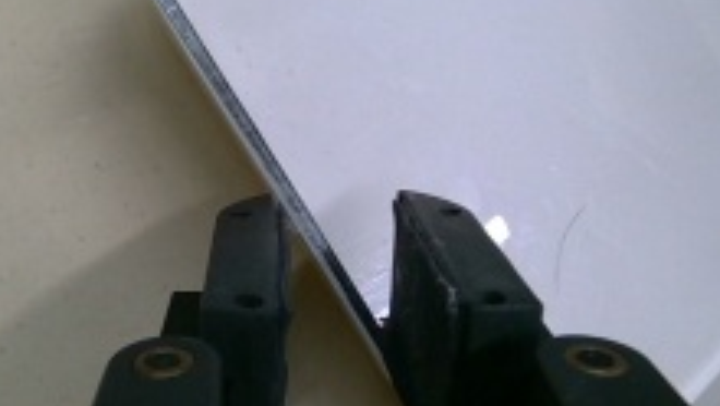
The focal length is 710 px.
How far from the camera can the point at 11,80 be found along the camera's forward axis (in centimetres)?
11.6

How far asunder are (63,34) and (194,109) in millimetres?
26

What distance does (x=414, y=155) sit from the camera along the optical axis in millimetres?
137

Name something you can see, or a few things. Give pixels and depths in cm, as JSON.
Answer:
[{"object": "dish", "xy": [580, 60], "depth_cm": 17.1}]

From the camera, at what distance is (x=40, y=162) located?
113mm

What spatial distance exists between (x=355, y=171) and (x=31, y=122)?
0.184 ft

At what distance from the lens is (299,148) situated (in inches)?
5.19

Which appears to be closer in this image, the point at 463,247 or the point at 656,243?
the point at 463,247

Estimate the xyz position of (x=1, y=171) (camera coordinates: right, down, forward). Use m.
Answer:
(-0.058, -0.005, 0.110)

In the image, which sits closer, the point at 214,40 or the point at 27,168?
the point at 27,168

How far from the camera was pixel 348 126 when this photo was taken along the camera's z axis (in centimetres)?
13.3

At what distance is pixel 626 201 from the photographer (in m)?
0.162

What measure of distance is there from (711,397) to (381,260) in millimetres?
81

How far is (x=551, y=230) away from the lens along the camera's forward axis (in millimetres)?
147

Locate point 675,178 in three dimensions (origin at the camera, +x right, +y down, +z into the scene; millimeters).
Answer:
(72, -5, 172)

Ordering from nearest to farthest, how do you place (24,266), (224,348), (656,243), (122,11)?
(224,348), (24,266), (122,11), (656,243)

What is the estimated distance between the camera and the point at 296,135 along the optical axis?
134 millimetres

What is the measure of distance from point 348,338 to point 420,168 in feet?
0.115
